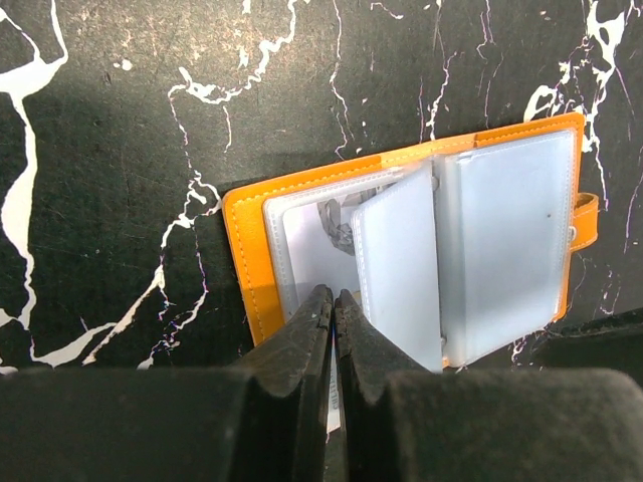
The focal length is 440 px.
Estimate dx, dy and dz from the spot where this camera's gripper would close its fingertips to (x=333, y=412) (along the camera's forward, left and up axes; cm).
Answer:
(1.7, -0.1, -4.7)

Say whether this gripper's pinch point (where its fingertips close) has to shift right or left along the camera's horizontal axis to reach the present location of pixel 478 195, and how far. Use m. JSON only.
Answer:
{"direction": "right", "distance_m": 0.057}

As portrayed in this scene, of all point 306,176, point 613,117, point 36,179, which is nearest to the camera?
point 36,179

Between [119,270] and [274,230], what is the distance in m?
0.047

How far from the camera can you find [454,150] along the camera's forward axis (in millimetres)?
165

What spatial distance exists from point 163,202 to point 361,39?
3.23 inches

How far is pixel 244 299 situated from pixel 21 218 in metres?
0.065

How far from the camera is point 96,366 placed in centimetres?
13.3

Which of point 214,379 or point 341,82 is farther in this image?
point 341,82

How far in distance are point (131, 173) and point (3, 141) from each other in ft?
0.097

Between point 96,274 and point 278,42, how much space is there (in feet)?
0.284

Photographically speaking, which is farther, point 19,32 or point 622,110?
point 622,110

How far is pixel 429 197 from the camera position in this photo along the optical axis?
158mm

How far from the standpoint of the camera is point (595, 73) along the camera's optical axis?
19.6 cm

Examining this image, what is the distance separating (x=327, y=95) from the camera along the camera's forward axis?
0.467 feet

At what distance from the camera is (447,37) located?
0.156 m

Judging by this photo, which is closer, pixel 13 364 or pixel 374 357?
pixel 374 357

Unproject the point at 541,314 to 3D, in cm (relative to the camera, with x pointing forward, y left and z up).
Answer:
(20.0, -10.4, -3.5)

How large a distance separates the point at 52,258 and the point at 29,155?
0.028 meters

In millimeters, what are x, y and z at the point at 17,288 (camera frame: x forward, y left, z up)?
(119, 82, -13)

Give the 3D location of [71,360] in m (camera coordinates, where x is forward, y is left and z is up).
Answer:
(0.130, 0.074, -0.035)

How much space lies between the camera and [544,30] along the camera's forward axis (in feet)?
0.575

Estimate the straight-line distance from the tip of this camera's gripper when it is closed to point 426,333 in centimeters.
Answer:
4.9

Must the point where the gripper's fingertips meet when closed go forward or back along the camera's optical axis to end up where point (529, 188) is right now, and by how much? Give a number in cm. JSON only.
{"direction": "forward", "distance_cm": 2.4}

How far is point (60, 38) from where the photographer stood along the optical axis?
4.28 inches

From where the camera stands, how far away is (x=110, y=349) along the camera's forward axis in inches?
5.26

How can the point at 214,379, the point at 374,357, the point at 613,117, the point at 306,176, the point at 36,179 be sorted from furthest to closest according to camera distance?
the point at 613,117
the point at 306,176
the point at 36,179
the point at 374,357
the point at 214,379
